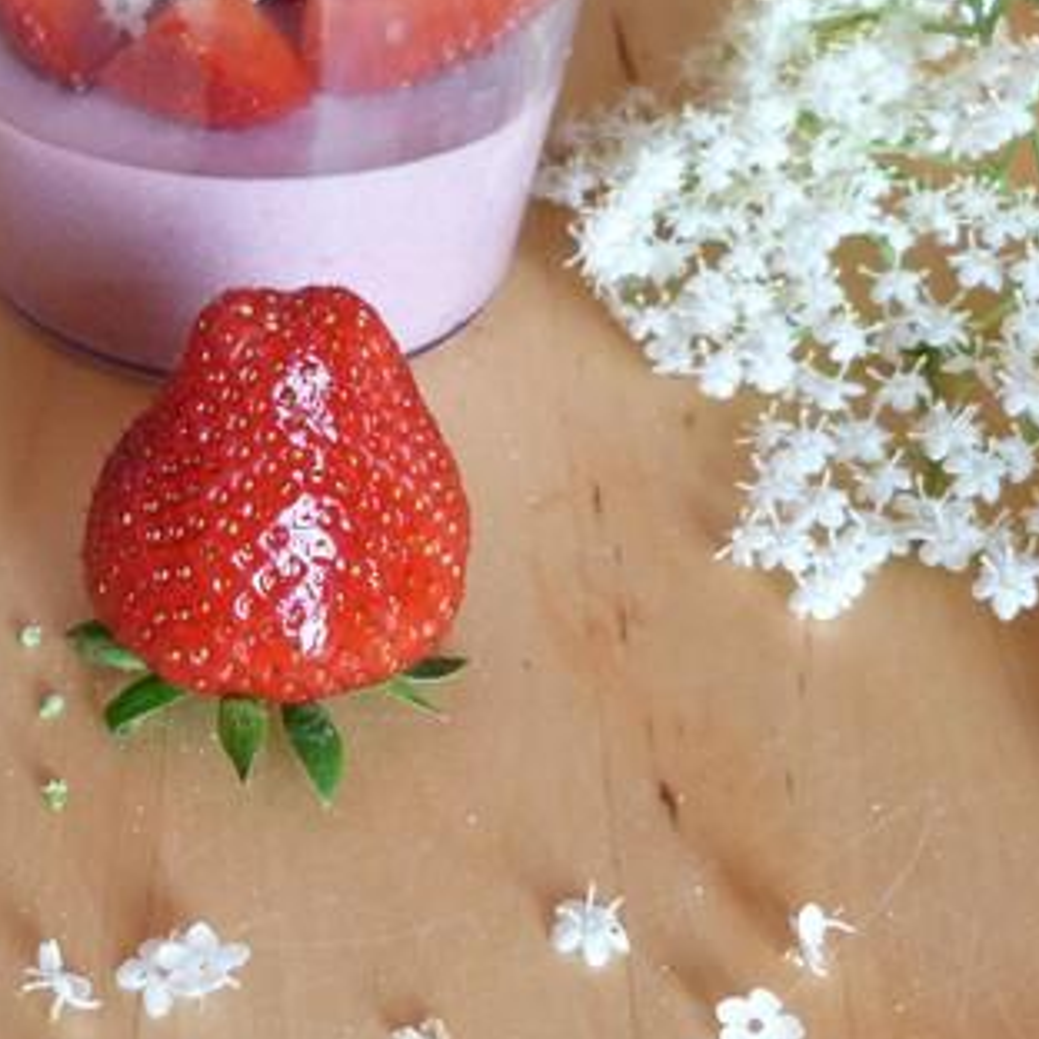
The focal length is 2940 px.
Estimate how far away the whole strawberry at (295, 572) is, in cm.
25.2
